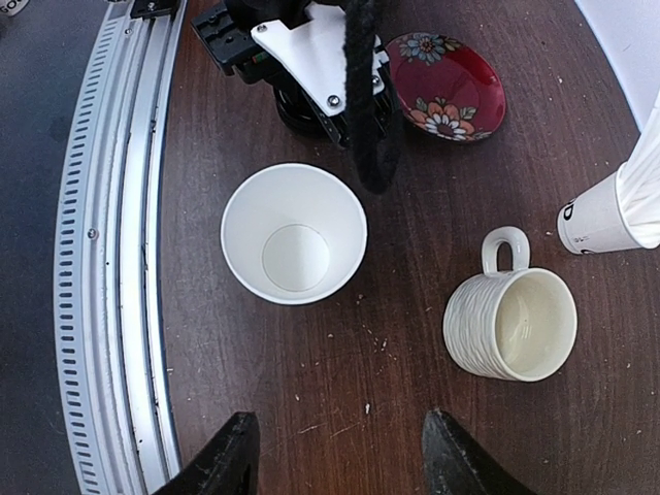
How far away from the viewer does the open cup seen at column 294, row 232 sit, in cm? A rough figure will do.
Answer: About 31cm.
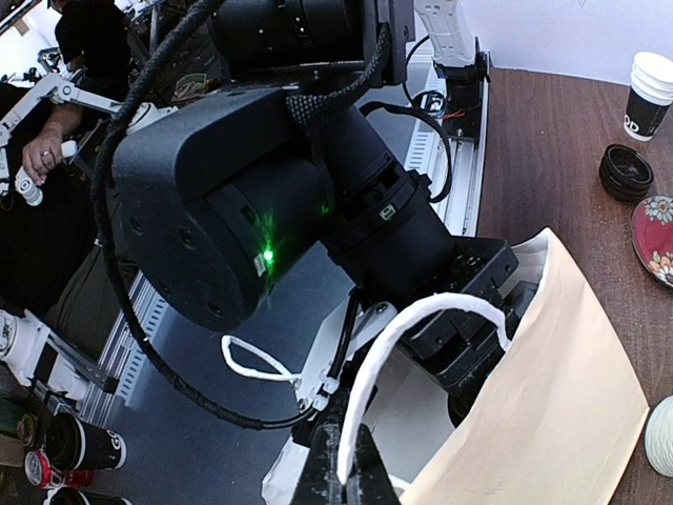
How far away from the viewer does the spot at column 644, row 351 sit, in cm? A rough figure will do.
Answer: About 32cm.
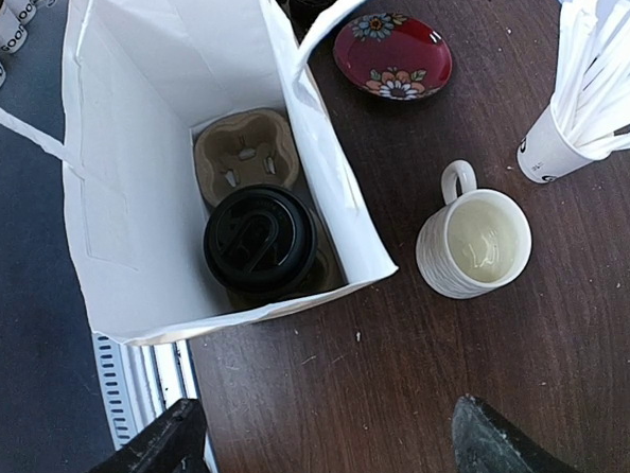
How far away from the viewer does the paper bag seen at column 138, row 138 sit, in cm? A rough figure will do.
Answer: About 26cm.
